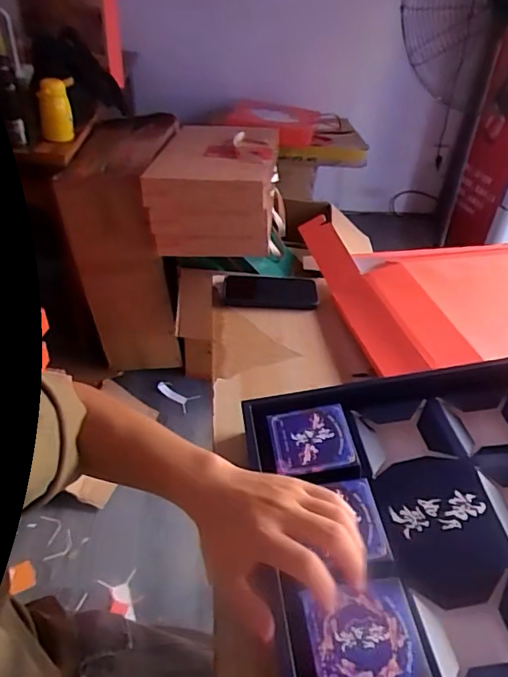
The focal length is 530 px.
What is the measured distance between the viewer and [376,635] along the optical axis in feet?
1.329

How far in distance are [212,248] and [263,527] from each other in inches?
41.31

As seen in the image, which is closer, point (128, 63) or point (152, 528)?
point (152, 528)

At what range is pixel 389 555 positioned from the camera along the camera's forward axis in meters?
0.458

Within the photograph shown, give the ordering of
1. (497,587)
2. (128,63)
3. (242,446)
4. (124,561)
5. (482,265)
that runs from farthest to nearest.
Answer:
(128,63)
(124,561)
(482,265)
(242,446)
(497,587)

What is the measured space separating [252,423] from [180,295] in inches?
38.31

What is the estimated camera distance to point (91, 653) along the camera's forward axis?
56.7 centimetres

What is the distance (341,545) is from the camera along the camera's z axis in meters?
0.383

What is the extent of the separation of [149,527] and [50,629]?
0.765 m

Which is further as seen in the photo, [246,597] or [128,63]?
[128,63]

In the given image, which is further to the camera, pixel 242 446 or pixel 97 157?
pixel 97 157

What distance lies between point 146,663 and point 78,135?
1.312 m

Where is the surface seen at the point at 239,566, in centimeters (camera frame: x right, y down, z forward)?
(-1.1, 17.6, 40.4)

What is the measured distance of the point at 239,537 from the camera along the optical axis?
404 mm

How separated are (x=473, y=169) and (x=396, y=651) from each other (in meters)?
2.285

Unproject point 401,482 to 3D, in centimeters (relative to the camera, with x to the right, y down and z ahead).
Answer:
(14.9, 14.5, 53.1)

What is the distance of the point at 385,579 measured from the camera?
441mm

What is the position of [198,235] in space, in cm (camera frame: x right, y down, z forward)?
(-14.1, -26.4, 134.5)

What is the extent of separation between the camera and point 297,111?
6.930 feet

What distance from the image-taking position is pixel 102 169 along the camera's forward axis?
132.1 cm

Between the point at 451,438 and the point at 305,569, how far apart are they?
262mm

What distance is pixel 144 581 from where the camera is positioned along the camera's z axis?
1.233 metres

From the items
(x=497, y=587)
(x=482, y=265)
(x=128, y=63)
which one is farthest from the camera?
(x=128, y=63)
